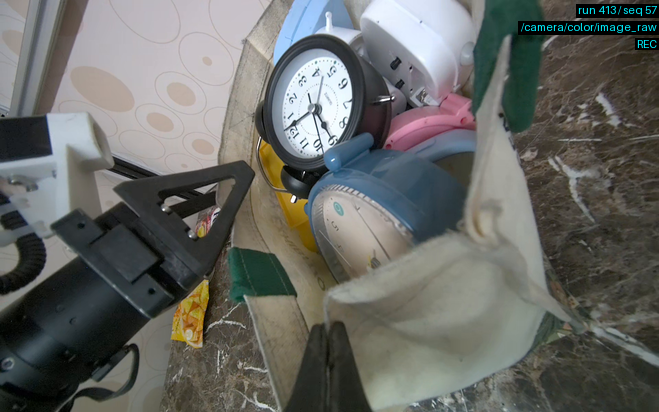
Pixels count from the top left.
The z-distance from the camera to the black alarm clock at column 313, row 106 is 15.9 centimetres.
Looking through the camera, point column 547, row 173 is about 24.0 centimetres away.
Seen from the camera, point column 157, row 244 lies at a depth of 13.5 centimetres.
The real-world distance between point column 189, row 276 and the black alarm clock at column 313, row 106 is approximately 12.7 centimetres.
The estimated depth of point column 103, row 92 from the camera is 51.4 centimetres.
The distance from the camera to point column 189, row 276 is 13.6 centimetres.
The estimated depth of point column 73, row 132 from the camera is 14.7 centimetres.
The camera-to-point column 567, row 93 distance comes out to 25.4 centimetres.
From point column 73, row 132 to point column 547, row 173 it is 40.3 centimetres.
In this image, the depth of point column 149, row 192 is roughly 14.0 centimetres.
